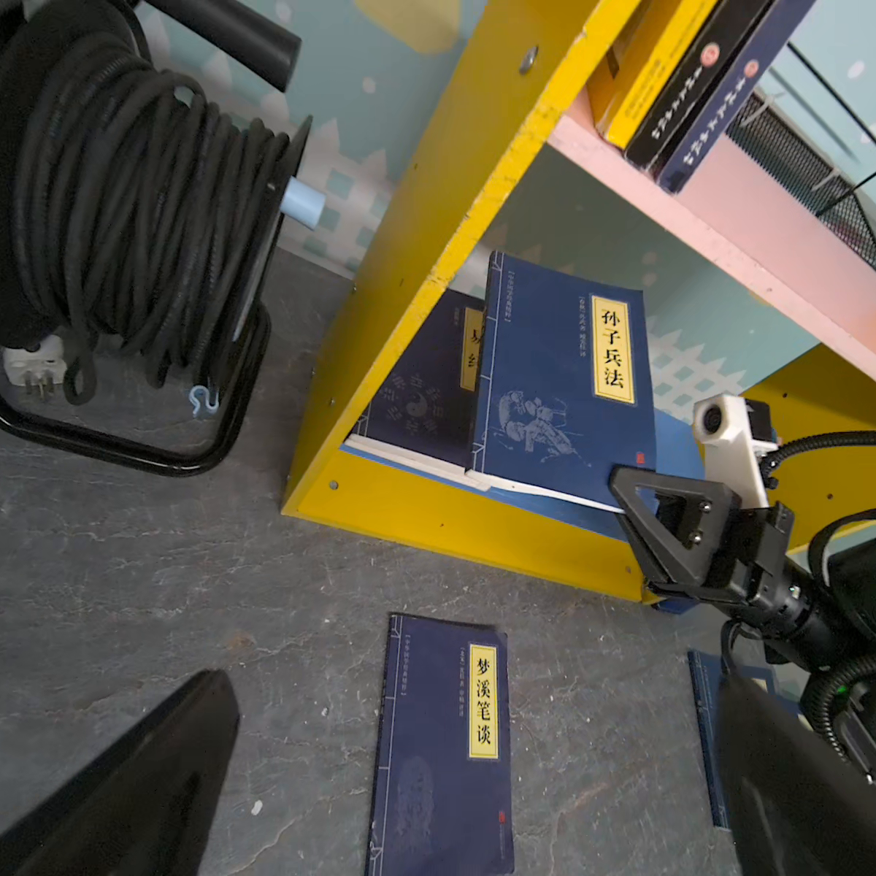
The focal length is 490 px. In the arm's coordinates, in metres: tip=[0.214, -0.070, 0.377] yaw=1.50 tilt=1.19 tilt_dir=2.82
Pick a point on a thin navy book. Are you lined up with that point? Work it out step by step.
Thin navy book: at (721, 111)
Going straight down, the gripper lands at: (193, 789)
Gap right in the picture ~ 0.073 m
Gap up in the picture ~ 0.190 m
Picture right, in the arm's axes = (cos(yaw), sin(yaw)) = (cos(1.50), sin(1.50)) = (0.071, 0.997)
Picture up, in the arm's axes = (-sin(yaw), cos(yaw)) = (-0.997, 0.071)
Move = gap right * picture right + gap up * picture up = 0.073 * (0.071, 0.997) + 0.190 * (-0.997, 0.071) = (-0.184, 0.086) m
Target = tip + move = (0.214, -0.070) + (-0.184, 0.086) = (0.030, 0.016) m
Distance to move = sqrt((-0.184)**2 + 0.086**2) = 0.203 m
Lined up (within 0.02 m)? 0.203 >= 0.02, so no
